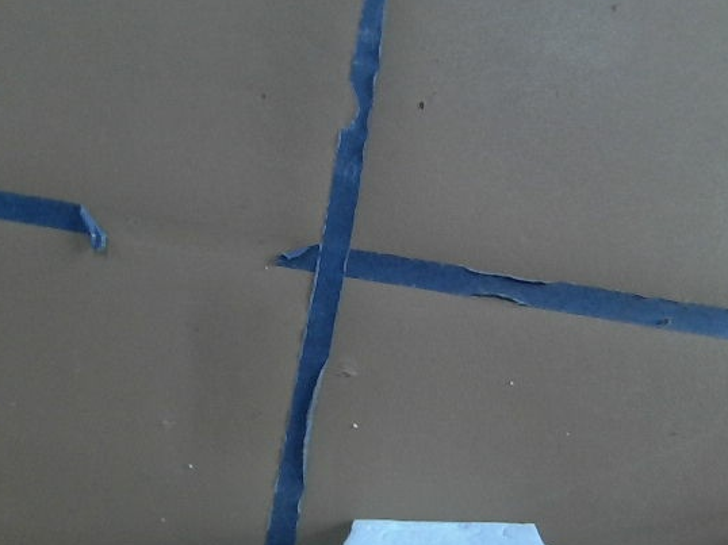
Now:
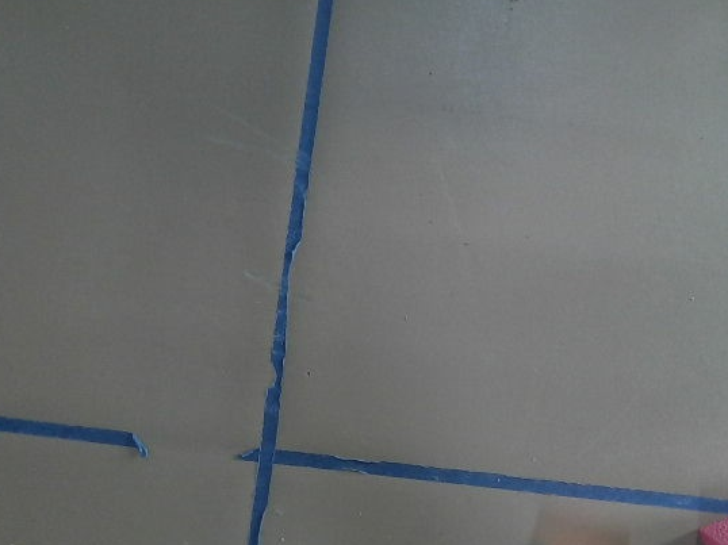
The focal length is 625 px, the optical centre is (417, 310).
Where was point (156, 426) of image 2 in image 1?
[126, 195]
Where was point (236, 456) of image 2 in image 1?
[274, 258]
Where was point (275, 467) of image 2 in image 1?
[348, 283]
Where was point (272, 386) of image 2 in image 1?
[351, 126]
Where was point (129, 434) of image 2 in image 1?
[74, 208]
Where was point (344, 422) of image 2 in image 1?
[487, 202]
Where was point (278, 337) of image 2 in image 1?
[365, 34]
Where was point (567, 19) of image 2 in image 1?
out of view
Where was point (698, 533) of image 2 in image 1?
out of view
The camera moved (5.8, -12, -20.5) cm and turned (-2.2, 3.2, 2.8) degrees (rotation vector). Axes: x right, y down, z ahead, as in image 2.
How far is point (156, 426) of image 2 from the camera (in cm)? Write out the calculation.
Match in image 1: (126, 195)
Lens distortion: small
Without the rotation = (126, 195) rotated by (2.2, -3.2, -2.8) degrees = (74, 182)
Disparity in y = 182 − 426 = -244 px
Pixels from centre = 182 − 310 = -128 px
Depth = (focal length × move down − pixels from centre × move ahead) / disparity = (625 × (-12) − (-128) × (-20.5)) / (-244) = (-7500 − 2624) / (-244) = -10124 / (-244) = 41.5 cm
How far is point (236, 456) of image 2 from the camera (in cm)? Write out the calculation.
Match in image 1: (274, 258)
Lens distortion: small
Without the rotation = (274, 258) rotated by (2.2, -3.2, -2.8) degrees = (233, 241)
Disparity in y = 241 − 456 = -215 px
Pixels from centre = 241 − 310 = -69 px
Depth = (focal length × move down − pixels from centre × move ahead) / disparity = (625 × (-12) − (-69) × (-20.5)) / (-215) = (-7500 − 1414.5) / (-215) = -8914.5 / (-215) = 41.5 cm
